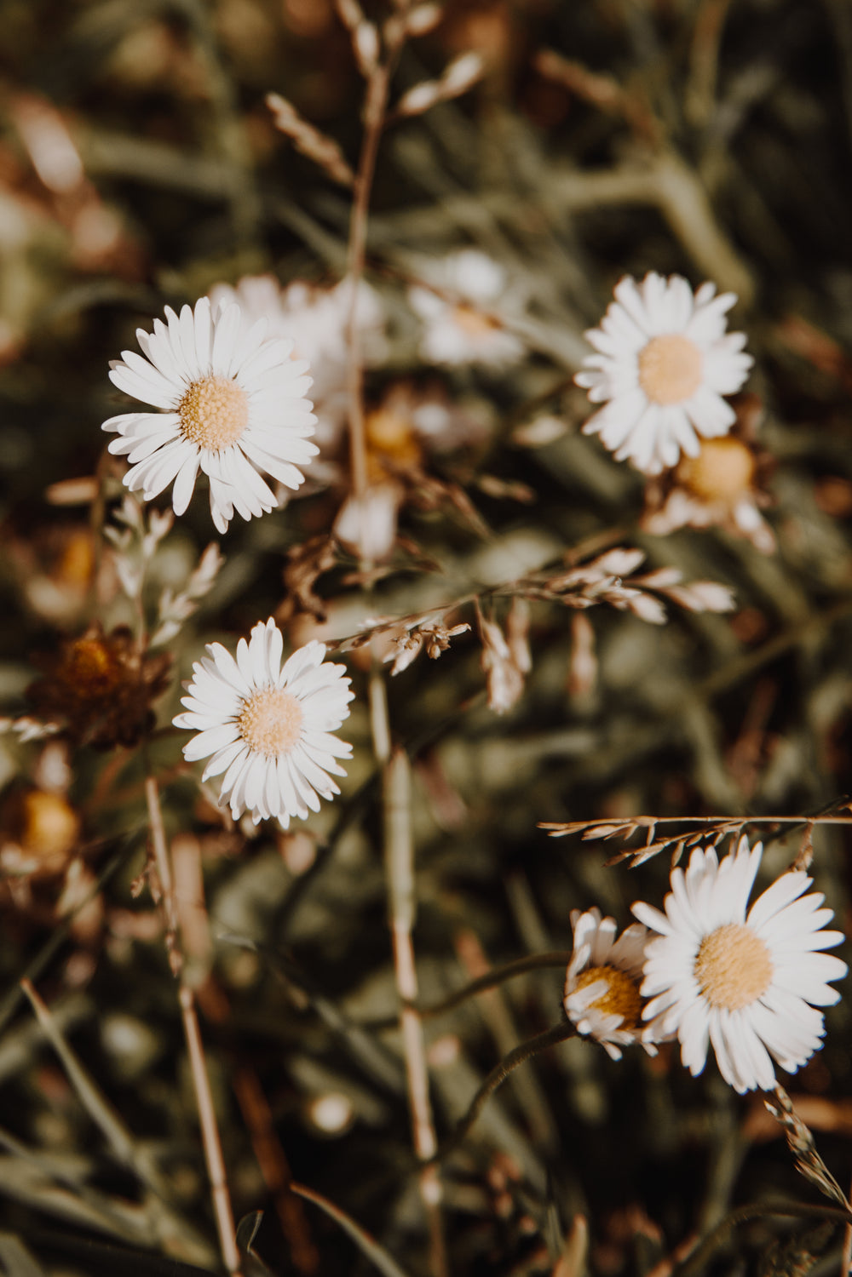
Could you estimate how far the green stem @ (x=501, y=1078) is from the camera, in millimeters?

94 mm.

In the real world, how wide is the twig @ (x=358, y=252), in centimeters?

About 0.2 cm across.

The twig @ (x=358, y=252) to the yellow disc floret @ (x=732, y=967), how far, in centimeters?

Roughly 8.6 cm in a straight line.

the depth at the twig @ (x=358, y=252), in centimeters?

Roughly 12.0 cm from the viewpoint.

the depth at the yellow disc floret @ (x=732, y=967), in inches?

Maybe 3.9 in.

